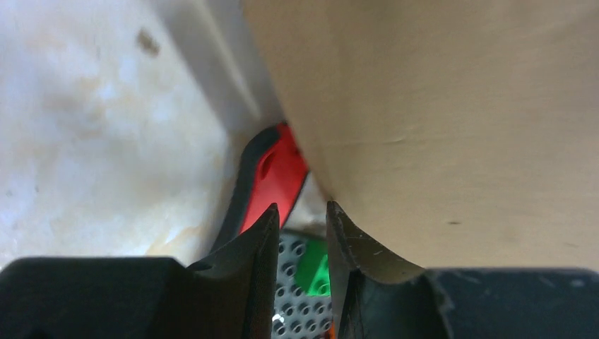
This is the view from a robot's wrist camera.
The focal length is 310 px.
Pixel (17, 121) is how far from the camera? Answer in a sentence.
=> It's 11.6 cm away.
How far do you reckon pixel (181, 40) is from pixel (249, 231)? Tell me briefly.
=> About 9.5 cm.
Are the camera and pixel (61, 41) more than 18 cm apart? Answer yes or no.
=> No.
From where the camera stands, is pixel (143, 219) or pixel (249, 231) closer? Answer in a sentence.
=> Pixel (249, 231) is closer.
